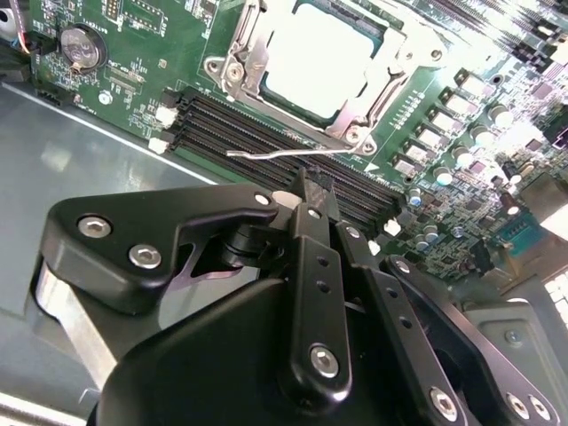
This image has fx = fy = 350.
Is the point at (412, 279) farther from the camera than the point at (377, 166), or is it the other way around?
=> the point at (377, 166)
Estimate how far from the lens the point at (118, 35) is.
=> roughly 0.180 meters
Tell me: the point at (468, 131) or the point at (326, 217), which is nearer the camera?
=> the point at (326, 217)
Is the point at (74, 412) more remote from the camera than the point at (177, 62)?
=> no
